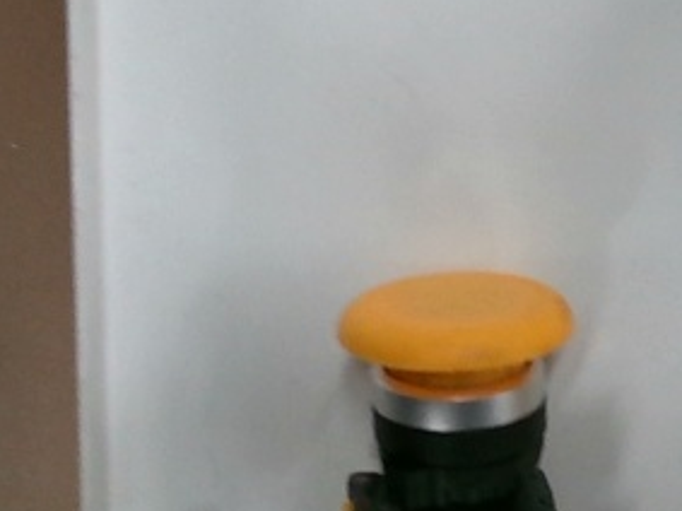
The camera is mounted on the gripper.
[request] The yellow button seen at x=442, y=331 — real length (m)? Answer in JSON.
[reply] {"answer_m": 0.049}
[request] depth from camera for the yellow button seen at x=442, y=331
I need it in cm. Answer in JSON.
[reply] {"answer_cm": 19.6}
